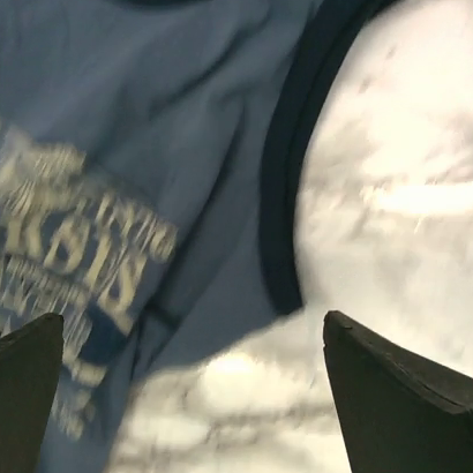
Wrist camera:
Sideways move to line up with the clothing at pixel 80,150, please. (Unit: millimetres)
78 millimeters left
how far do I still have to push forward to be even with the clothing at pixel 80,150
(Unit: millimetres)
approx. 166 millimeters
